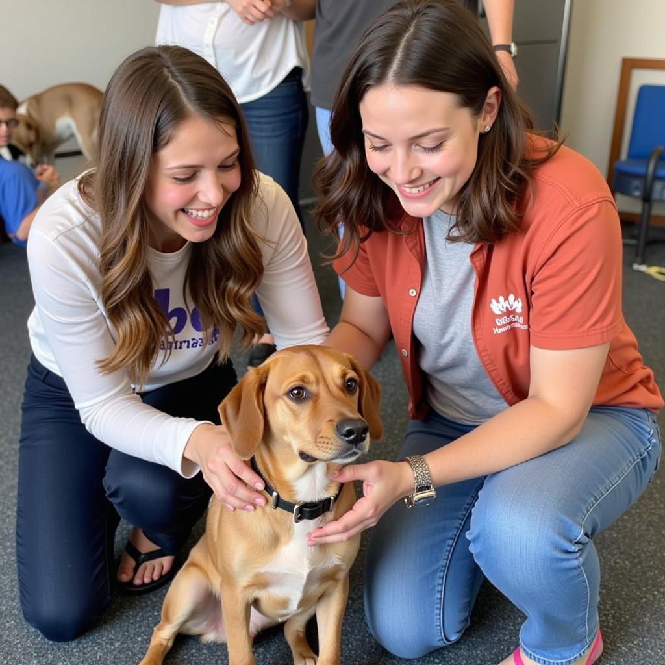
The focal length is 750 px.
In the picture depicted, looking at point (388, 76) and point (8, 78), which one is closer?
point (388, 76)

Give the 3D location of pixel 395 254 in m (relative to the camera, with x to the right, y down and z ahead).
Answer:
(0.13, -0.16, 1.50)

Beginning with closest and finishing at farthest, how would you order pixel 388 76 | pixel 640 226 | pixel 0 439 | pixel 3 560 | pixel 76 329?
1. pixel 388 76
2. pixel 76 329
3. pixel 3 560
4. pixel 0 439
5. pixel 640 226

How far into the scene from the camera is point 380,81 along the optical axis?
120cm

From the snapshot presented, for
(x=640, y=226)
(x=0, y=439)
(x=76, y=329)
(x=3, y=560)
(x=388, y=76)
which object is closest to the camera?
(x=388, y=76)

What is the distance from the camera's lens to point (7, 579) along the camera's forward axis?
1.78 m

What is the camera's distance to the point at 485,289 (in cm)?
139

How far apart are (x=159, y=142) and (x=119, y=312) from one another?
1.11 feet

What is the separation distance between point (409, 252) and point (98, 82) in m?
3.61

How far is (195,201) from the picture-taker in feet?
4.48

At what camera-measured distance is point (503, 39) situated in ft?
6.52

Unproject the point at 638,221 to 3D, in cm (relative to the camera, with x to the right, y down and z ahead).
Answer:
(184, -67, 452)

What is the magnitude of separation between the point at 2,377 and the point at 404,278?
192 cm

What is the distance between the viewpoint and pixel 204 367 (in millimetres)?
1754

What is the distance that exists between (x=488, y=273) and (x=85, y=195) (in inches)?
30.5

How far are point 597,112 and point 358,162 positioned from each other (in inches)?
149

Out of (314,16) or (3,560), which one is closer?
(3,560)

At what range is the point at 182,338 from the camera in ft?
5.30

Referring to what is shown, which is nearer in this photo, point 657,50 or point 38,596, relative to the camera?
point 38,596

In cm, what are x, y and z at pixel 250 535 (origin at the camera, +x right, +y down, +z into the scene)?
(-14, 36, 133)

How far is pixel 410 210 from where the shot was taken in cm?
131

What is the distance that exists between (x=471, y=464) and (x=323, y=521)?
28cm

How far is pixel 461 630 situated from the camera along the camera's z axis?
1505mm
